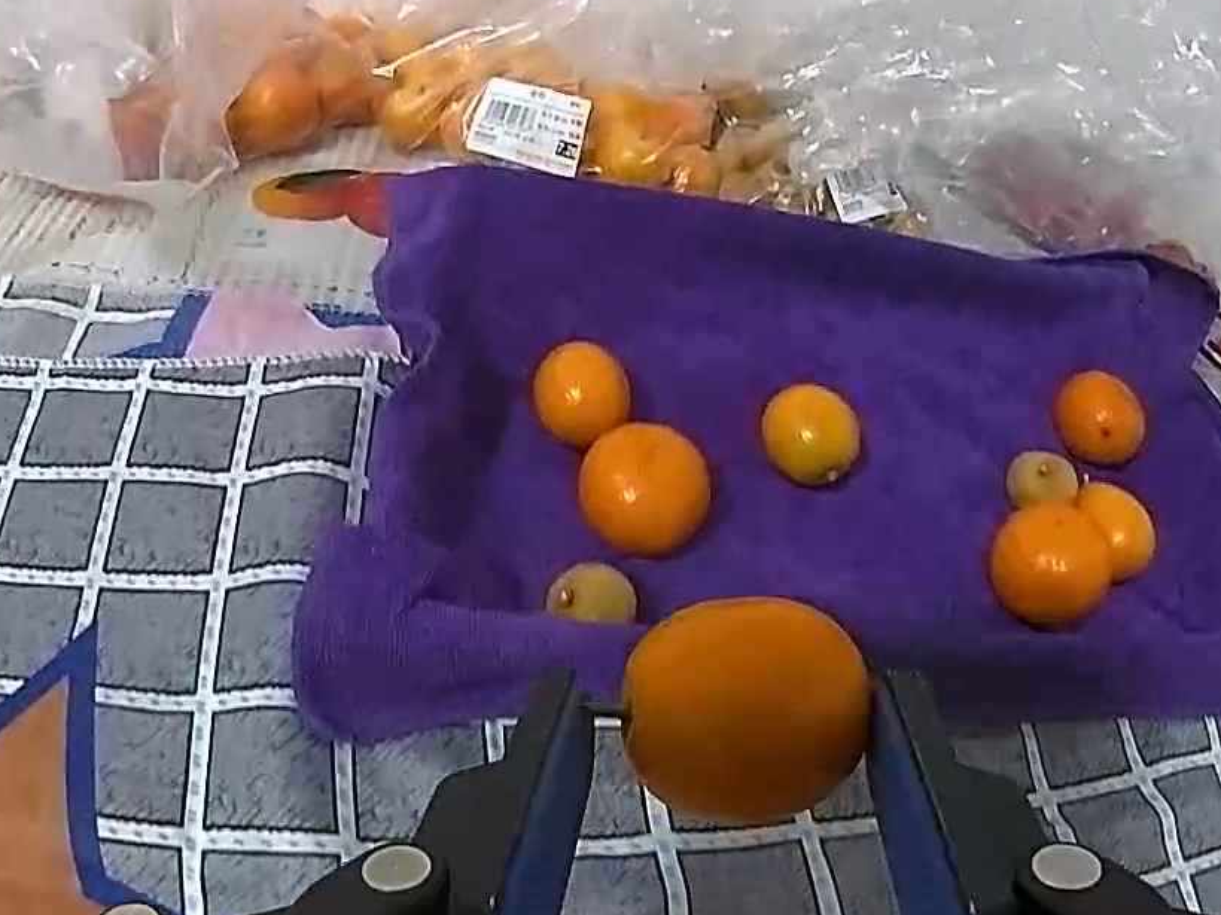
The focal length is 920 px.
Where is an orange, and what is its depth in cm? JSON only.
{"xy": [639, 479], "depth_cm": 26.6}
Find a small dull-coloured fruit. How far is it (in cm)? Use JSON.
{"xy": [804, 426], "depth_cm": 30.4}
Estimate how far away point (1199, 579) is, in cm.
33.6
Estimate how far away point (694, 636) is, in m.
0.114
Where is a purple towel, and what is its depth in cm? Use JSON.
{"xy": [722, 305], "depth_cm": 37.3}
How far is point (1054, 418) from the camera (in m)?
0.374
